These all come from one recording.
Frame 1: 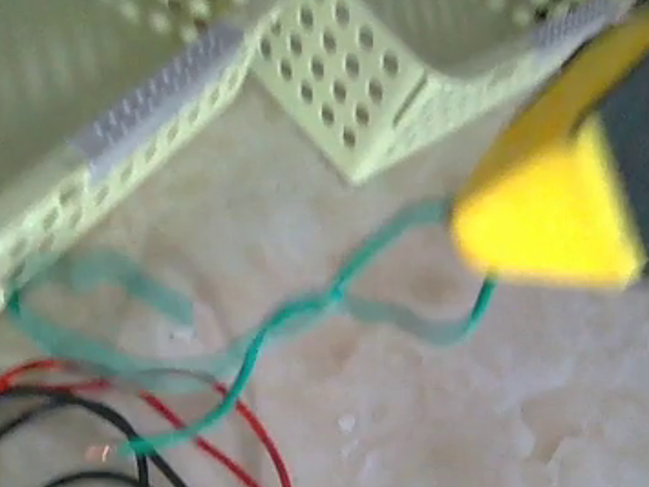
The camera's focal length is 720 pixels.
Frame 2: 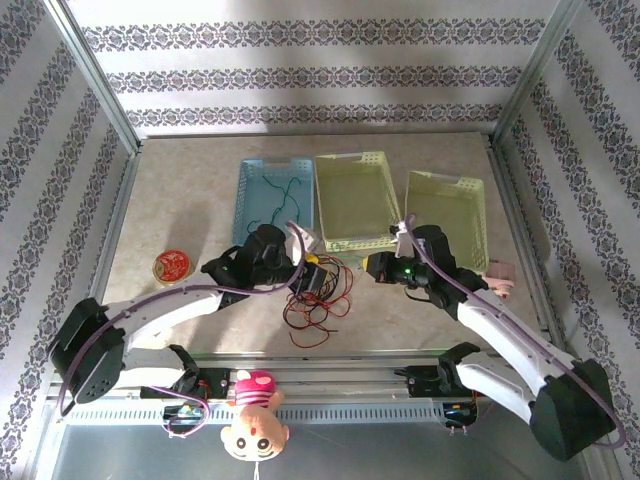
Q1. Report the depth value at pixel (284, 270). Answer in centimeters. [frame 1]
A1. 30.7

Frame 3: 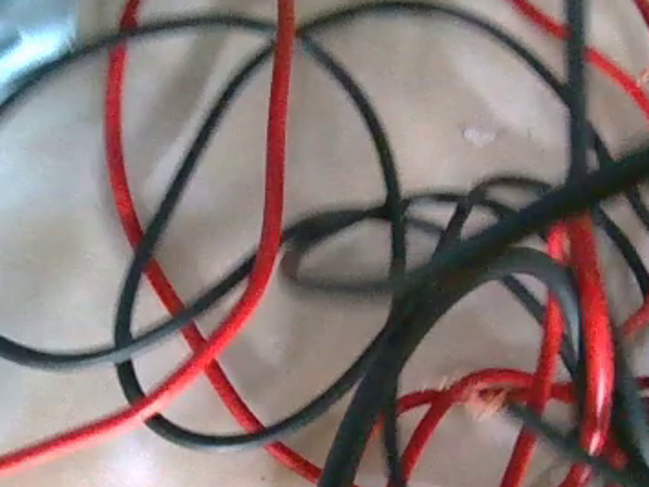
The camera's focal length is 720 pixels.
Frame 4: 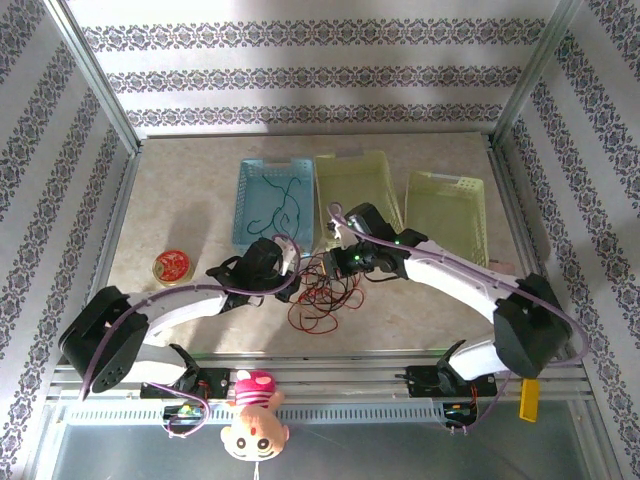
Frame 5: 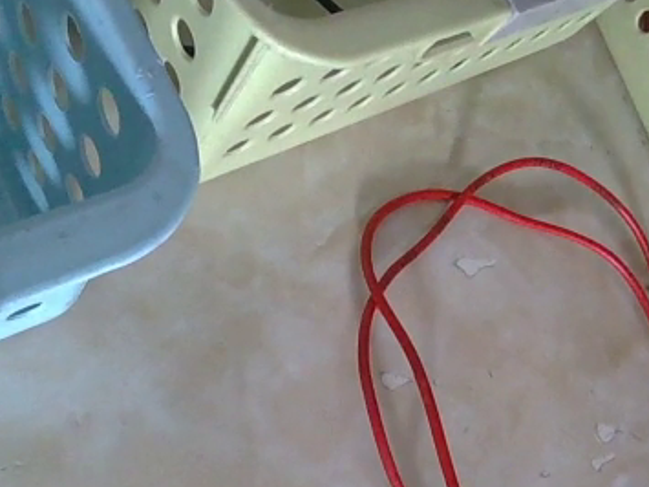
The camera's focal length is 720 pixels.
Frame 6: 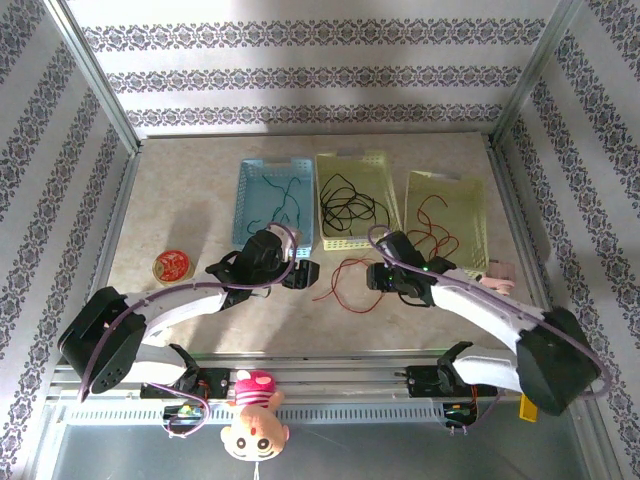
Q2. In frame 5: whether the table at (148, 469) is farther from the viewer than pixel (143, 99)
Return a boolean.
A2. true

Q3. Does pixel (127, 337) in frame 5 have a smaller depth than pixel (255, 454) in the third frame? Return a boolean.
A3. false

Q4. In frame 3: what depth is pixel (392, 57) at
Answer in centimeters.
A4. 17.3

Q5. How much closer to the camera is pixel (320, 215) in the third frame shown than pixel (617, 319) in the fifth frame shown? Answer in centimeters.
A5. 10.6

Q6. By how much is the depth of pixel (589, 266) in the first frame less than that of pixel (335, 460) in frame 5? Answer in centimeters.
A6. 4.7

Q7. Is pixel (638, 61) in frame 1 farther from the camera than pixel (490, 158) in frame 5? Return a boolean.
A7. false

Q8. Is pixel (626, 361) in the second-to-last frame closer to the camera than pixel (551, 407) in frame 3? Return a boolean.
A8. false

